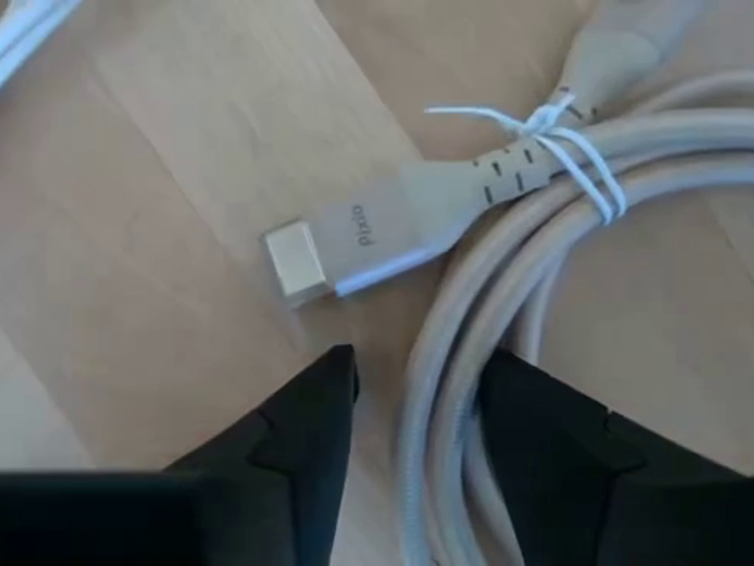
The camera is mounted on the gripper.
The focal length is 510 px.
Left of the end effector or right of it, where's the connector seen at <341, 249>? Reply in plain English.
For the connector seen at <341, 249>, it's left.

